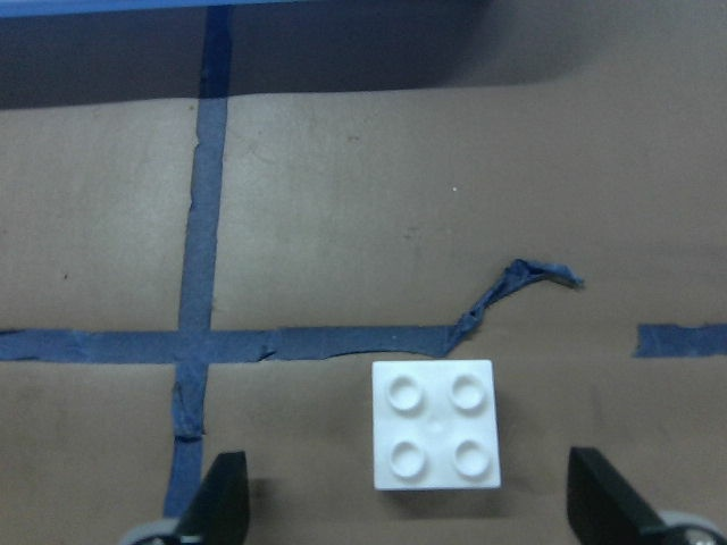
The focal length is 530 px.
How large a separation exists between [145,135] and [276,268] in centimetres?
6.8

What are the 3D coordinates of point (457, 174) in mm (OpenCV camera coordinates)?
(29, -32, 176)

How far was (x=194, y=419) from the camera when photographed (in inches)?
6.14

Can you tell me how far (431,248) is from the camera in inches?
6.67

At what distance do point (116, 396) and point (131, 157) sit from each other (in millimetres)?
80

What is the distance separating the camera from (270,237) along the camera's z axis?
17.1cm

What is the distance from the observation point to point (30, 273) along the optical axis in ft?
0.555

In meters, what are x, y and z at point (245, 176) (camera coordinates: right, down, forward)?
(-0.042, -0.031, 0.177)

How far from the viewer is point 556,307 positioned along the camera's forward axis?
164 mm

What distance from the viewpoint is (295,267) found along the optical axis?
0.168 m

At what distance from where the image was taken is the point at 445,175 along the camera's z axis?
0.176 metres

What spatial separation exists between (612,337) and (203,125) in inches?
5.97

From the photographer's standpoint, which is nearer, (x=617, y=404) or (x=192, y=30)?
(x=617, y=404)

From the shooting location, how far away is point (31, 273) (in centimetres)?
16.9

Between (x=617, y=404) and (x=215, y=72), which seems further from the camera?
(x=215, y=72)

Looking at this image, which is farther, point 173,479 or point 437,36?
point 437,36

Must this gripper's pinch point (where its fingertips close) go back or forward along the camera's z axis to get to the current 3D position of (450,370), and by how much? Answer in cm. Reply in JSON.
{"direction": "back", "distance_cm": 2.2}

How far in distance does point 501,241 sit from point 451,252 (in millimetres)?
17

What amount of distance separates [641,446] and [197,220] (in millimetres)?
153

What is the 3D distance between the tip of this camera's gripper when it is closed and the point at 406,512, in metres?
0.014

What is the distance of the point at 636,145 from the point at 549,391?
0.089m

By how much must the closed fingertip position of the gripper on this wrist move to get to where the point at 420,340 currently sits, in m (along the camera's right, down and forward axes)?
(0.005, -0.038, 0.002)

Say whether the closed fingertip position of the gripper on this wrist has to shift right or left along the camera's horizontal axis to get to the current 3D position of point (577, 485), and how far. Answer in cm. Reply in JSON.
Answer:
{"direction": "right", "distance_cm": 4.4}

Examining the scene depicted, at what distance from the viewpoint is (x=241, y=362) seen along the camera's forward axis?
16.0 cm

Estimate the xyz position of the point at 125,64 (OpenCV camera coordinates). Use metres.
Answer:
(-0.089, -0.074, 0.189)
